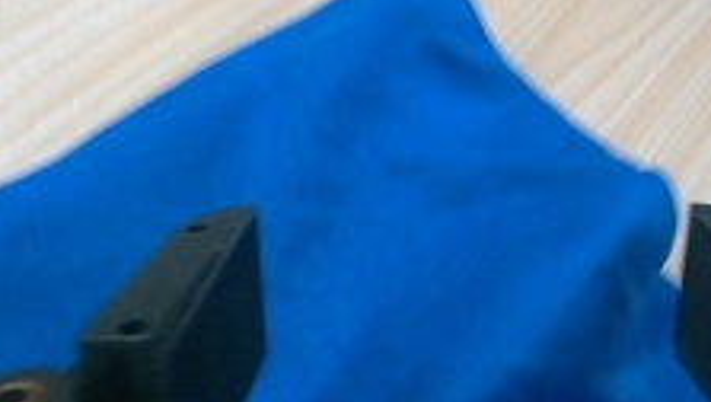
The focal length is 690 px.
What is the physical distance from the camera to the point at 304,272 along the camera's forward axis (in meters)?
0.15

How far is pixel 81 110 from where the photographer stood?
0.20 meters

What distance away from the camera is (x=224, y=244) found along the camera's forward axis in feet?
0.29

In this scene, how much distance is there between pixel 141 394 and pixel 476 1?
0.615 ft

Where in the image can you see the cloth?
(460,282)

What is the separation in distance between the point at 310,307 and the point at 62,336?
0.05m

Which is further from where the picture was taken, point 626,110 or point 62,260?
point 626,110

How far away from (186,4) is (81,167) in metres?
0.09

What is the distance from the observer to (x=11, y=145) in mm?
190

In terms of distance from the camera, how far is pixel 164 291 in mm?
76

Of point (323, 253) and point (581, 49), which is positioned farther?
point (581, 49)

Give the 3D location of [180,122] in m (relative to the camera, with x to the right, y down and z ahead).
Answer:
(-0.040, -0.018, 0.164)

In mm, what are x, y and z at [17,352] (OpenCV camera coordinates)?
(-64, 29, 138)

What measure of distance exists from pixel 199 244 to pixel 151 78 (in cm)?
12.8

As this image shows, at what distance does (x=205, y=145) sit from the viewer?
16.2 cm

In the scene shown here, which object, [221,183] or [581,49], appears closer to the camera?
[221,183]

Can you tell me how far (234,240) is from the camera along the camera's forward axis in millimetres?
89

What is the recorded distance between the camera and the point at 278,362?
13.9 cm
